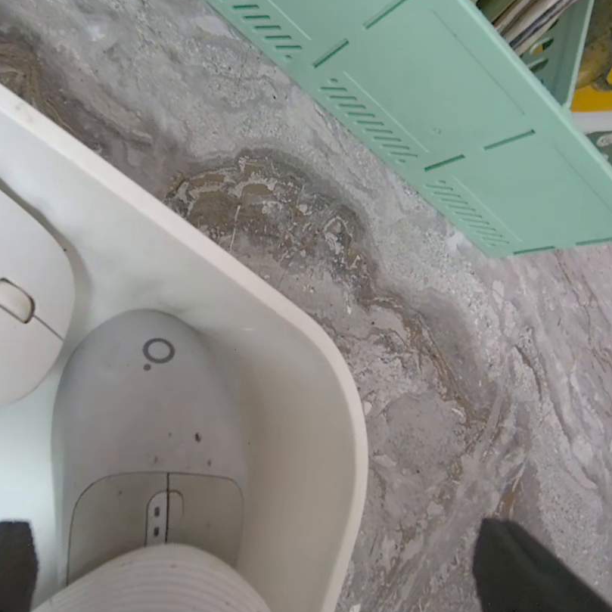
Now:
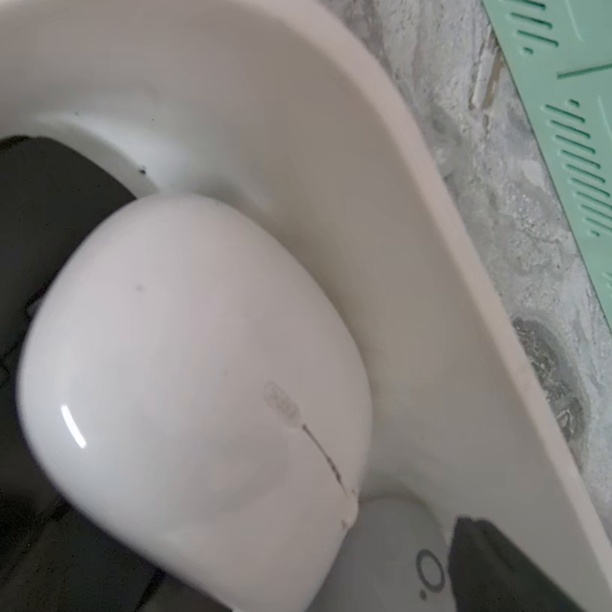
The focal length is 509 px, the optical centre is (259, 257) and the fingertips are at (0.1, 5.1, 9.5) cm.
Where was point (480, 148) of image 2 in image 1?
[141, 17]
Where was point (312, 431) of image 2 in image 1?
out of view
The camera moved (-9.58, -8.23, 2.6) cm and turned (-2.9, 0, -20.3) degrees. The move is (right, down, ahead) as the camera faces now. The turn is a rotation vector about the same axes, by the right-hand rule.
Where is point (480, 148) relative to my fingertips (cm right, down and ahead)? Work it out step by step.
Same point in image 1: (141, 17)
Lens distortion: small
Corrected for the turn = (141, 17) rotated by (2.9, 0, 20.3) degrees = (235, -42)
Disparity in x = 235 - 480 = -245 px
Pixels from centre = 235 - 259 = -24 px
Depth = (focal length · move right - pixels from centre · move ahead) / disparity = (509 · (-9.58) - (-24) · 2.6) / (-245) = (-4876.22 - (-62.4)) / (-245) = -4813.82 / (-245) = 19.6 cm
Right of the camera ≈ 8.6 cm
Down from the camera ≈ -3.9 cm
From the fingertips = (right, down, depth) - fingertips = (8.6, -3.9, 19.6) - (0.1, 5.1, 9.5) = (8.5, -9.0, 10.1) cm
Between the fingers? no
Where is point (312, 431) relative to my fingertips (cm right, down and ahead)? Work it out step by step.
Same point in image 1: out of view, so can't triangulate
Depth ≈ 10.1 cm
Right of the camera ≈ 1.1 cm
Down from the camera ≈ 3.2 cm
From the fingertips = (right, down, depth) - fingertips = (1.1, 3.2, 10.1) - (0.1, 5.1, 9.5) = (1.0, -1.9, 0.6) cm
Between the fingers? maybe
